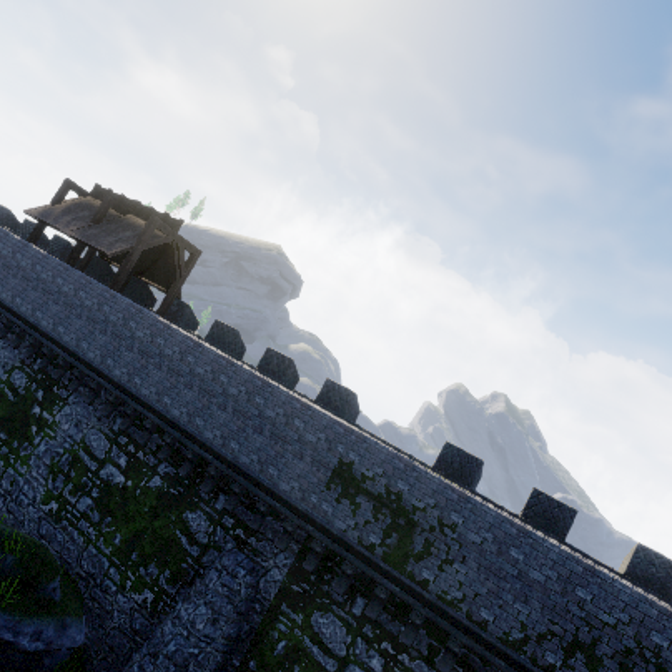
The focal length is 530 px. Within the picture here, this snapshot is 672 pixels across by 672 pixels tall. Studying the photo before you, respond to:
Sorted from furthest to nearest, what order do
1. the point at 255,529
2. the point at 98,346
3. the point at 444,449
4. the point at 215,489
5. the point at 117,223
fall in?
the point at 117,223
the point at 98,346
the point at 444,449
the point at 215,489
the point at 255,529

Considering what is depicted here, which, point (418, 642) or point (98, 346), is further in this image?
point (98, 346)

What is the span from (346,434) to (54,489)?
1091cm

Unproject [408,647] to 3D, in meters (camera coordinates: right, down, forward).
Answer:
(1.73, 7.47, 12.61)

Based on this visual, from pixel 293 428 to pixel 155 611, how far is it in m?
6.73

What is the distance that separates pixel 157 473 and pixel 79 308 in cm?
721

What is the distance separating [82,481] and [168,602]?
208 inches

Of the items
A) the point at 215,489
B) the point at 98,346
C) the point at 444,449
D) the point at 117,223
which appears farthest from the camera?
the point at 117,223

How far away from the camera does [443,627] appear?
12.1m

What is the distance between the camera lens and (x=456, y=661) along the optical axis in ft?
39.9

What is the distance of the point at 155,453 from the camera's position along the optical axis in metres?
17.0

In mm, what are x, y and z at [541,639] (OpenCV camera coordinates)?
(4395, 6502, 11270)

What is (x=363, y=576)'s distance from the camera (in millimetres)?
13507

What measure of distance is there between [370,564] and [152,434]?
8347 mm

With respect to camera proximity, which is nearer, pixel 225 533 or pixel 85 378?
pixel 225 533

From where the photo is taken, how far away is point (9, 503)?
735 inches

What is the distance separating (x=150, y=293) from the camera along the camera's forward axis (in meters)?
25.3

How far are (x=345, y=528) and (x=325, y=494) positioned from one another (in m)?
1.00

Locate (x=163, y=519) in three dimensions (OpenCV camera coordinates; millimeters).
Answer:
(-5243, 5628, 16177)

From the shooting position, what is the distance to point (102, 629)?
15.8 m

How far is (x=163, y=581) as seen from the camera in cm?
1553

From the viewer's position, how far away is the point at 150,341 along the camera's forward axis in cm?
1793

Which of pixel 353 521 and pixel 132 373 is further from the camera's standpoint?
pixel 132 373
